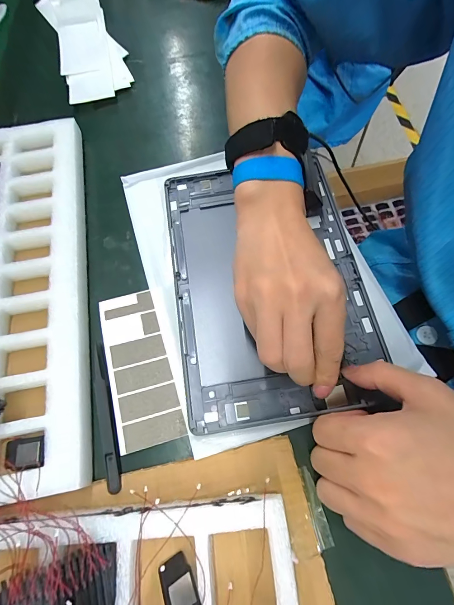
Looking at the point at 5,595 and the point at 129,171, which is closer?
the point at 5,595

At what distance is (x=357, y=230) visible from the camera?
3.162 feet

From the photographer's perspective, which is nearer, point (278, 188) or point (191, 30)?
point (278, 188)

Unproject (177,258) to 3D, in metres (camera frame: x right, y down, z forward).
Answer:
(-0.048, -0.043, 0.308)

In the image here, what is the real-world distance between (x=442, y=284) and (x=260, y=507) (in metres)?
0.23

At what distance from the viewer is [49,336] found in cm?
26.2

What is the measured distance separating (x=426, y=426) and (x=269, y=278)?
126 millimetres

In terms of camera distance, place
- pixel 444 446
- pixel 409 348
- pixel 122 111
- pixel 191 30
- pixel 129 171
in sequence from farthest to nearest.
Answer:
pixel 191 30, pixel 122 111, pixel 129 171, pixel 409 348, pixel 444 446

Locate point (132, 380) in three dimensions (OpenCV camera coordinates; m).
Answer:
(-0.078, 0.064, 0.265)

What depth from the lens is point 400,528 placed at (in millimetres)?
181

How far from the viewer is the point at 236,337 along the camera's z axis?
28.0 cm

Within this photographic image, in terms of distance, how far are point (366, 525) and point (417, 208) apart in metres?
0.23

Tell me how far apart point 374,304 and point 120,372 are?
231mm

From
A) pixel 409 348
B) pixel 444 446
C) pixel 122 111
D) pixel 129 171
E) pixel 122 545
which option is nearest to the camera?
pixel 444 446

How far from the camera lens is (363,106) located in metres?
0.68

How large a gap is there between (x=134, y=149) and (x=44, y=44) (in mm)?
297

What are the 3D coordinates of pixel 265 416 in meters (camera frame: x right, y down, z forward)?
(0.030, 0.089, 0.254)

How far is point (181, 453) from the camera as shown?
0.25m

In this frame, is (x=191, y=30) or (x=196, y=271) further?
(x=191, y=30)

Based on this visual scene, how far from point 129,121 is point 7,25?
264 millimetres

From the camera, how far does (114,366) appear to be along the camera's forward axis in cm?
26.7

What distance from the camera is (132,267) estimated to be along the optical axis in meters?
0.31

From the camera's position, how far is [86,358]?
265 mm
